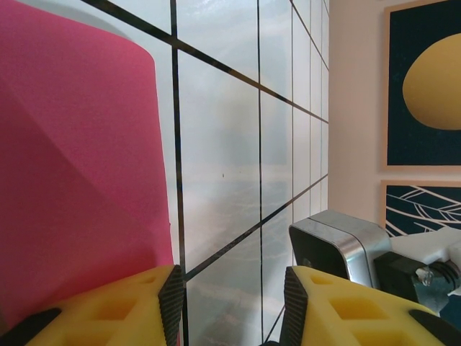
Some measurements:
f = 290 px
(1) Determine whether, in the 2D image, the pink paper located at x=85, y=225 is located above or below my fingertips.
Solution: above
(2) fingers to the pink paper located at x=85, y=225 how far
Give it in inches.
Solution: 1.9
